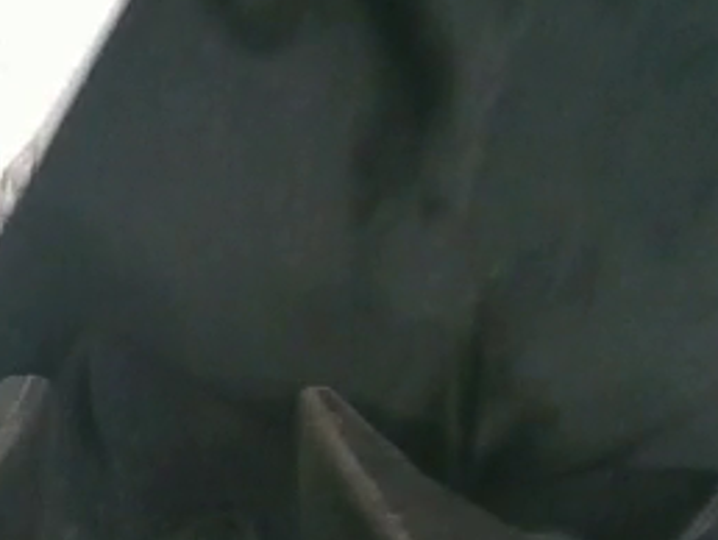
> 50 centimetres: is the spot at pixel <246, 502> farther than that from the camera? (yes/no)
No.
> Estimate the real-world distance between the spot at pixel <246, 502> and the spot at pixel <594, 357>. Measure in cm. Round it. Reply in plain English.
The segment joining the spot at pixel <246, 502> and the spot at pixel <594, 357> has a length of 8 centimetres.
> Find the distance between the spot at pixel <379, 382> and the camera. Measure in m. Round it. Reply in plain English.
The spot at pixel <379, 382> has a depth from the camera of 0.22 metres.
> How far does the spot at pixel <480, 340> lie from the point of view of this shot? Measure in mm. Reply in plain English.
The distance from the camera to the spot at pixel <480, 340> is 228 millimetres.
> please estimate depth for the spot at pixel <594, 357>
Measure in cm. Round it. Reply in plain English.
The depth of the spot at pixel <594, 357> is 24 centimetres.
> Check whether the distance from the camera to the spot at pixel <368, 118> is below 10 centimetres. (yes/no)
No.
